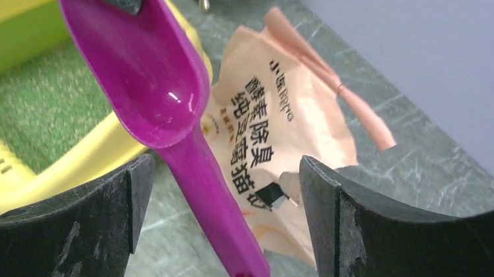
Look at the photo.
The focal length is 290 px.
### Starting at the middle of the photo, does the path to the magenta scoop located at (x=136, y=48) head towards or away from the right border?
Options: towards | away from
away from

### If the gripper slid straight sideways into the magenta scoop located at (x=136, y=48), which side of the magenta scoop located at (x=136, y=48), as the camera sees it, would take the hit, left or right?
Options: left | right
right

